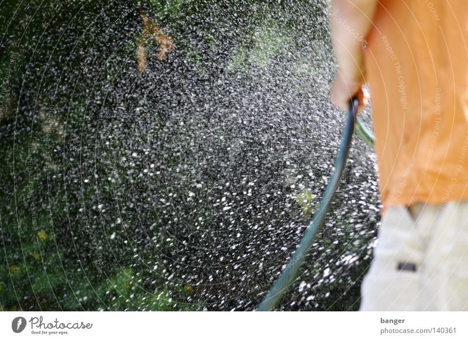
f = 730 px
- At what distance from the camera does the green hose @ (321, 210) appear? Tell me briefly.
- Roughly 1.63 meters.
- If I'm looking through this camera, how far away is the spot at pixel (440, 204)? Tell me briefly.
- Roughly 1.37 meters from the viewpoint.
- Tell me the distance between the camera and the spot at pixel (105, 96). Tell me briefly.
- Roughly 1.62 meters.
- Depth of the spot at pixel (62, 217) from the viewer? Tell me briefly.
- Around 1.57 meters.
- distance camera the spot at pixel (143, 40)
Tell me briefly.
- Roughly 1.61 meters from the viewpoint.
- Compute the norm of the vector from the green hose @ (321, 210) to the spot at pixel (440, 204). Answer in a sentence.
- They're about 0.32 meters apart.
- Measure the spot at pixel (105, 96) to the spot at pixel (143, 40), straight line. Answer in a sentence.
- It's about 0.15 meters.
